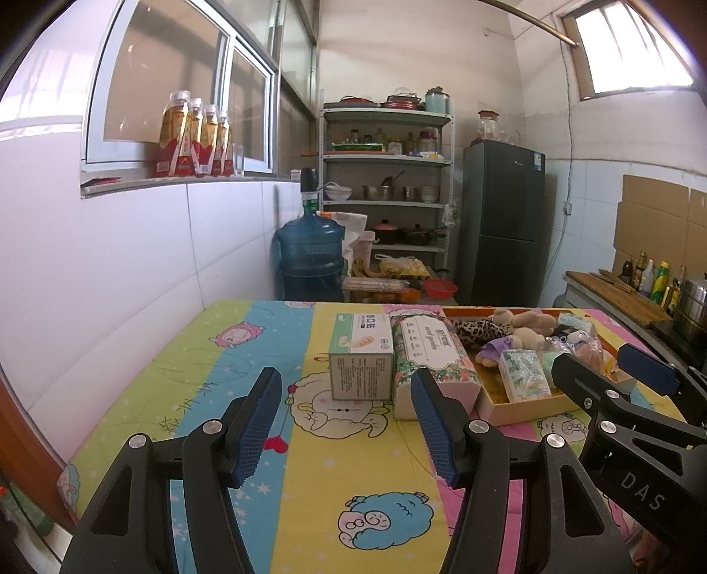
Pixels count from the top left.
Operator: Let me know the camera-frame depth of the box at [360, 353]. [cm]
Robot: Approximately 26.0 cm.
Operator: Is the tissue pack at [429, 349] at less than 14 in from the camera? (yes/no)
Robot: Yes.
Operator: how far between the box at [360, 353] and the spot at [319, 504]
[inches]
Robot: Approximately 5.8 in.
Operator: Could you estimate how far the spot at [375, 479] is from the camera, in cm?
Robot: Approximately 19.5 cm.
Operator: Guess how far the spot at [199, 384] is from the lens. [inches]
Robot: Approximately 11.7 in.
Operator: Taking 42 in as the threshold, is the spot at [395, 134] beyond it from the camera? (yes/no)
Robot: Yes.
